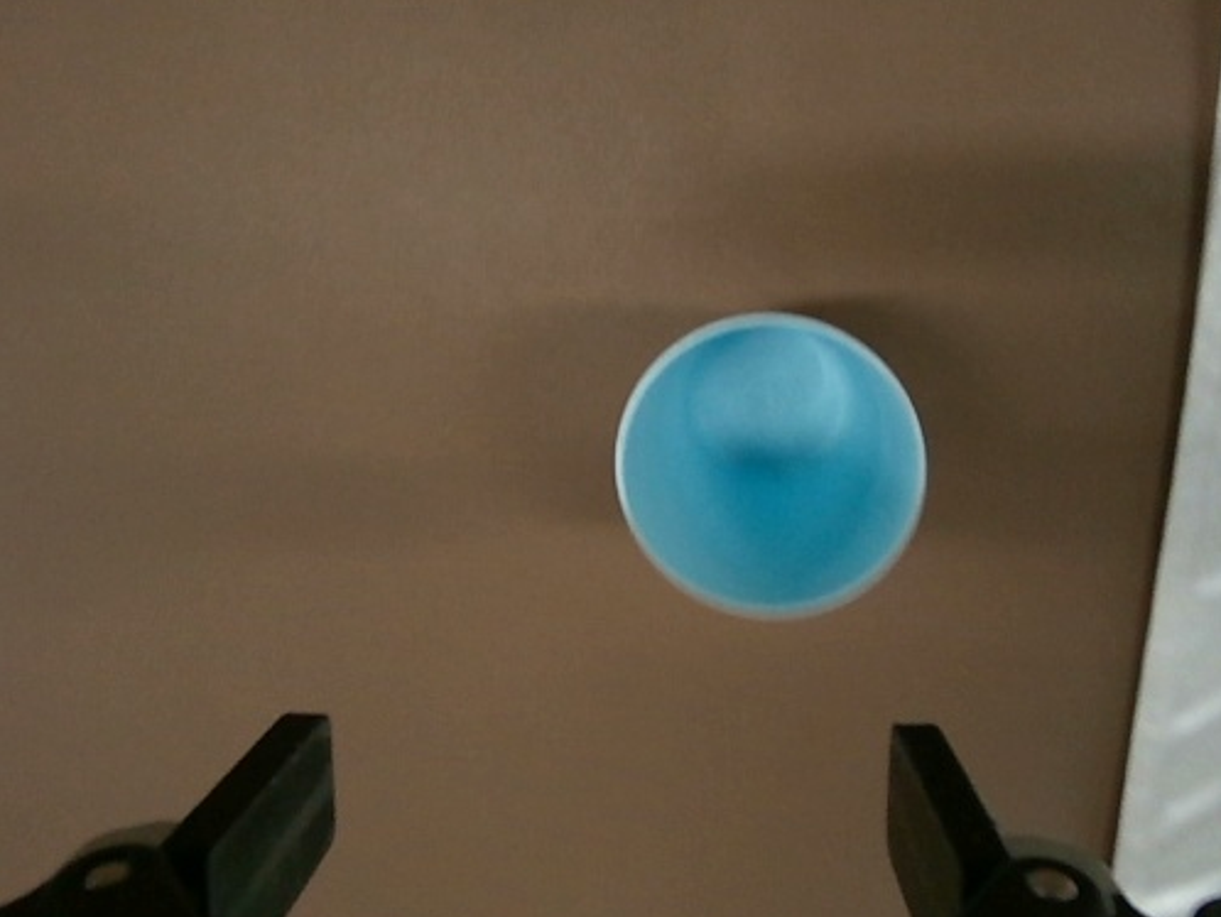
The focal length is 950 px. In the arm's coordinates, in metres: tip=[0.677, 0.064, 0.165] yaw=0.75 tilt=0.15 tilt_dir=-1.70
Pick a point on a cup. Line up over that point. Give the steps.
Cup: pixel (771, 467)
Spot straight below the gripper: (696, 501)
Offset right in the picture ≈ 0.025 m
Offset up in the picture ≈ 0.012 m
Picture right, in the arm's axes = (cos(yaw), sin(yaw)) = (cos(0.75), sin(0.75)) = (0.732, 0.682)
Picture up, in the arm's axes = (-sin(yaw), cos(yaw)) = (-0.682, 0.732)
Move = offset right × picture right + offset up × picture up = 0.025 × (0.732, 0.682) + 0.012 × (-0.682, 0.732) = (0.010, 0.026) m
Goal = tip + move = (0.677, 0.064) + (0.010, 0.026) = (0.687, 0.090) m
Length of the move = √(0.010² + 0.026²) = 0.028 m
Lined up before the move (within 0.02 m)? 0.028 ≥ 0.02, so no
